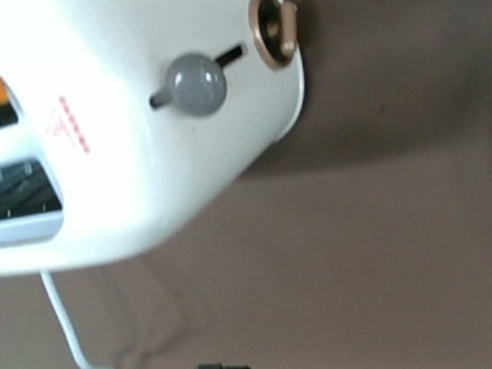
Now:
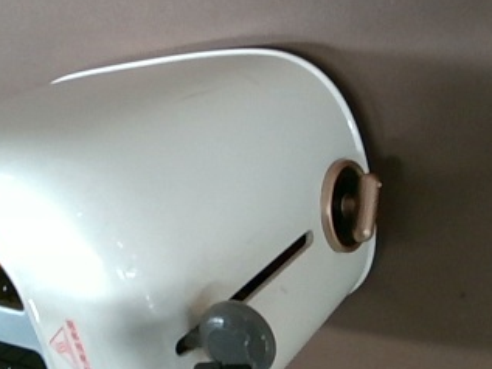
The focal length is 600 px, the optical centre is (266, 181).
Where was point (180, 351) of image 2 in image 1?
[154, 106]
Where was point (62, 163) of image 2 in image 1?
out of view
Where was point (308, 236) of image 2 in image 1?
[242, 46]
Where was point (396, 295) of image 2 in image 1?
[330, 126]
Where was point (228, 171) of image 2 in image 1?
out of view
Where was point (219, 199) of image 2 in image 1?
[165, 1]
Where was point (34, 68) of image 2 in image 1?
out of view
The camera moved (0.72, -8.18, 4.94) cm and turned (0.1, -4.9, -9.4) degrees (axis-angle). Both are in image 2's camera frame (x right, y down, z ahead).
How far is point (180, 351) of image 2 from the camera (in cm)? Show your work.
Same point in image 1: (154, 106)
Lens distortion: small
Corrected for the turn = (154, 106) rotated by (-0.1, 4.9, 9.4) degrees = (220, 95)
Shift in y = 95 - 351 = -256 px
Pixels from centre = 95 - 181 = -86 px
Depth = (focal length * move down - pixels from centre * move ahead) / shift = (600 * (-8.18) - (-86) * 4.94) / (-256) = (-4908 - (-424.84)) / (-256) = -4483.16 / (-256) = 17.5 cm
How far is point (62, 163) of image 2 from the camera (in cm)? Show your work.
Same point in image 1: out of view, so can't triangulate
Depth: about 17.6 cm
